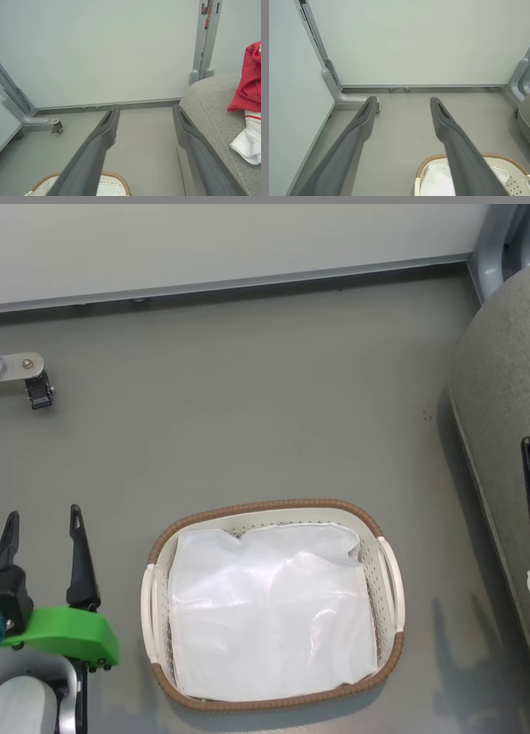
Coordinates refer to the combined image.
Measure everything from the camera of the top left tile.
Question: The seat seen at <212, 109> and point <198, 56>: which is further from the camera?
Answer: The farther one is point <198, 56>.

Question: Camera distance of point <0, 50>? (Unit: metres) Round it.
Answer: I'd estimate 0.64 m.

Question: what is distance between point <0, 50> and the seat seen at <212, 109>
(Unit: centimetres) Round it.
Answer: Roughly 90 cm in a straight line.

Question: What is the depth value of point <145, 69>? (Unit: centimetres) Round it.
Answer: 63 cm or so.

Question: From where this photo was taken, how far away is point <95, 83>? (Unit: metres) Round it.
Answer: Maybe 0.71 m.

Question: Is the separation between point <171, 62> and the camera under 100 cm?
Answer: yes

